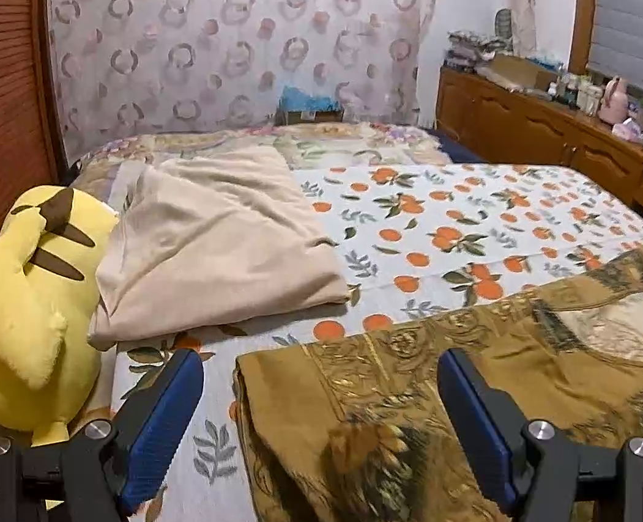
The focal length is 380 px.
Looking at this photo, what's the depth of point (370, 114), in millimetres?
Roughly 2119mm.
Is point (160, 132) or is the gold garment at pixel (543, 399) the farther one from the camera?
The more distant is point (160, 132).
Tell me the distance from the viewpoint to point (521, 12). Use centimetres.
I'd estimate 162.3cm.
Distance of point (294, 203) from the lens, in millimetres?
324mm or so.
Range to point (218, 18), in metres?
I'd estimate 1.617m.
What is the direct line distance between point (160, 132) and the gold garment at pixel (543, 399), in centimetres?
Best guess: 211.5cm.
